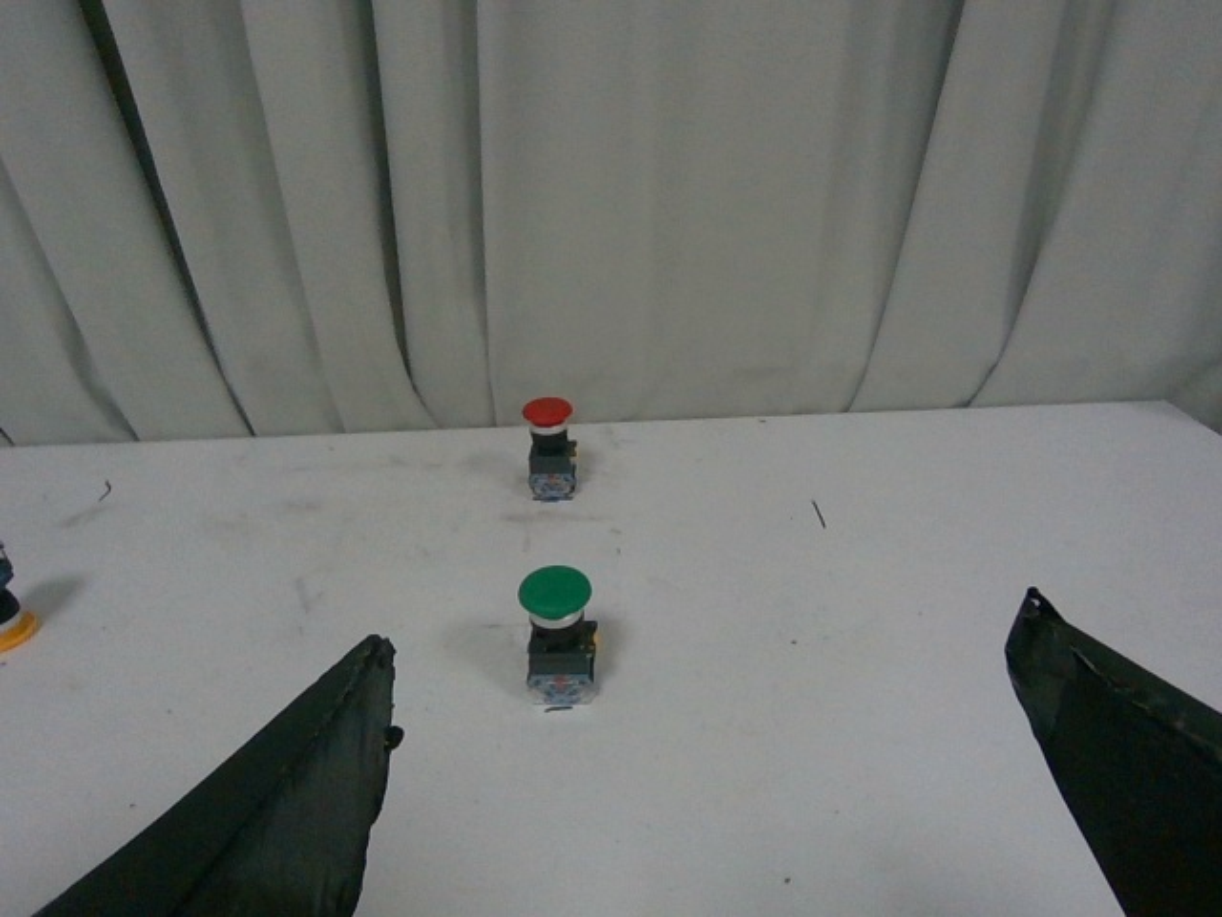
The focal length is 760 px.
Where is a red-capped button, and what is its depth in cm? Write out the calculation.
Location: (545, 411)
Edges: (522, 412), (571, 412)
Apparent size = 571 − 522 = 49 px
True size ≈ 3.7 cm
Distance from the camera = focal length × true size ÷ apparent size = 760 × 3.7 ÷ 49 = 57.4 cm
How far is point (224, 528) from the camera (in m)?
0.583
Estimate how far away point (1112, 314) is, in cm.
65.3
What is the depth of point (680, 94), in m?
0.539
